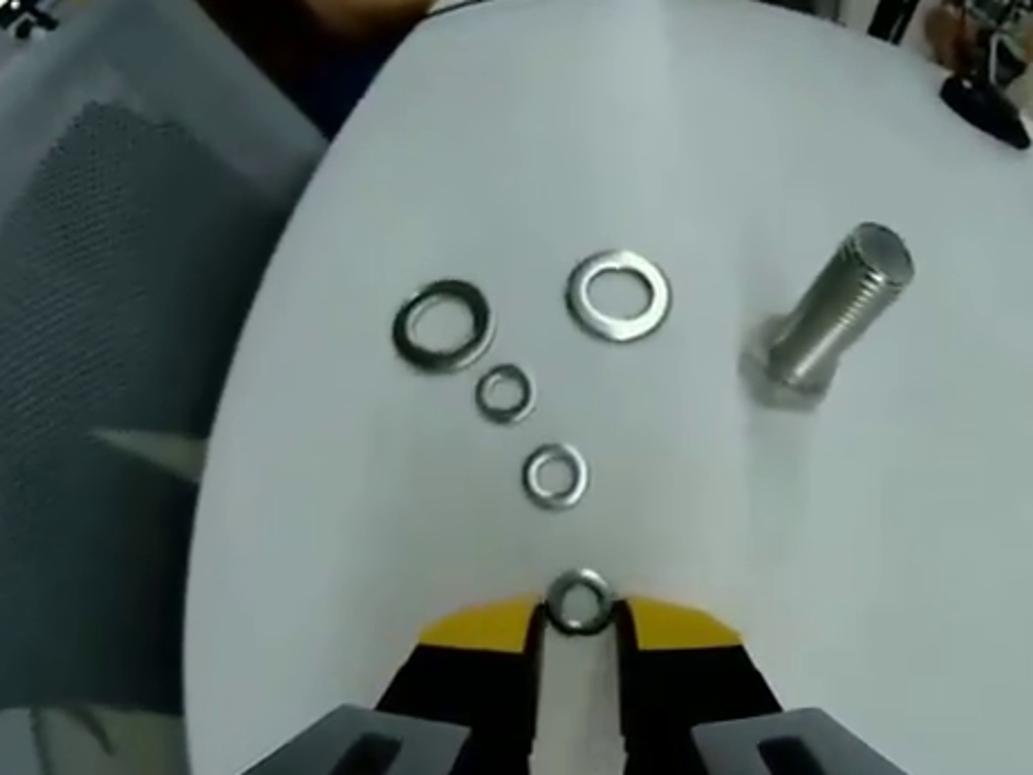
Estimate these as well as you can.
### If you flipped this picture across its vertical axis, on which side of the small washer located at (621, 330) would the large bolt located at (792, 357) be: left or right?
left

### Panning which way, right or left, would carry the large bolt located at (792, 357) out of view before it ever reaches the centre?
left

